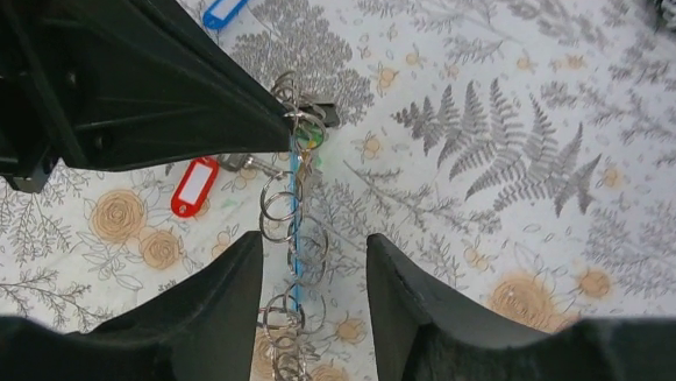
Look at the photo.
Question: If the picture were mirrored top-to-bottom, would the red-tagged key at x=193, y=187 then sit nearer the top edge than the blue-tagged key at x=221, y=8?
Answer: Yes

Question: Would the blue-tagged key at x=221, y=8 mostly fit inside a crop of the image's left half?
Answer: Yes

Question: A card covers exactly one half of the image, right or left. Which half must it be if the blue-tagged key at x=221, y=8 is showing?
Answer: Right

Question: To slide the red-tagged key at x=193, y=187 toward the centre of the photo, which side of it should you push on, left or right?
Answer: Left

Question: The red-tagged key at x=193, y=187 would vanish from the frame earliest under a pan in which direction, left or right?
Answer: Right

